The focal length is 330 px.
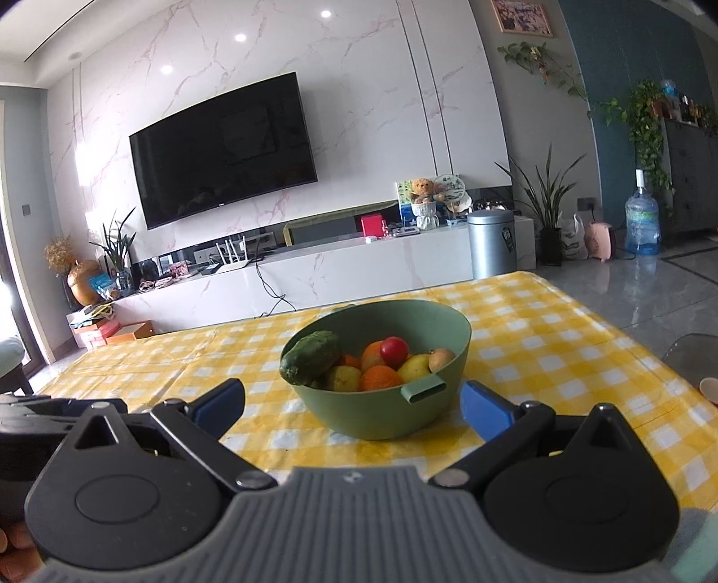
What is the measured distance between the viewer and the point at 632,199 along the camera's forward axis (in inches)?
63.48

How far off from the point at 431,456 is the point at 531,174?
2186mm

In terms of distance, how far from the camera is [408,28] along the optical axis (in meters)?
1.57

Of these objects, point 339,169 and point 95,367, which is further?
point 339,169

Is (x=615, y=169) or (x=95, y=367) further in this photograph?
(x=615, y=169)

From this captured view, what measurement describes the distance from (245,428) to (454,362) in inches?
9.77

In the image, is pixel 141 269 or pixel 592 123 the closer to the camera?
pixel 592 123

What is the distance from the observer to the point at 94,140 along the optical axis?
1.81 m

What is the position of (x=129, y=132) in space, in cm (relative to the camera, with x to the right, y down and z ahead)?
(-162.5, -123.0, 181.0)

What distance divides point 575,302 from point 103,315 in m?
2.59

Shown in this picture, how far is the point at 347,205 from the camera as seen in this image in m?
2.00

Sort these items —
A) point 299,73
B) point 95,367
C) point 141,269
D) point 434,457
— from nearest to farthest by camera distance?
point 434,457 < point 95,367 < point 299,73 < point 141,269

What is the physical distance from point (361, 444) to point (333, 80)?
205.1 cm

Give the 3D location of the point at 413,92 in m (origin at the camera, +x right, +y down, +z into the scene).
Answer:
(0.360, -1.276, 1.741)

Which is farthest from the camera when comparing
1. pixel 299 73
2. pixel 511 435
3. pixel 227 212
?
pixel 227 212

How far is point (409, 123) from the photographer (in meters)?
1.82

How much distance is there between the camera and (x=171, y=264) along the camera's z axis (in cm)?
217.7

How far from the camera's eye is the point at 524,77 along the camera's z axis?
1.66 meters

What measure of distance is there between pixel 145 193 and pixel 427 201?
1842mm

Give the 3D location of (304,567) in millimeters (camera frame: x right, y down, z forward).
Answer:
(-7, 36, 35)

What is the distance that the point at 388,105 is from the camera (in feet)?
5.83

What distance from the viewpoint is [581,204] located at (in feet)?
6.36

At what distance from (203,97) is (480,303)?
2.16 metres
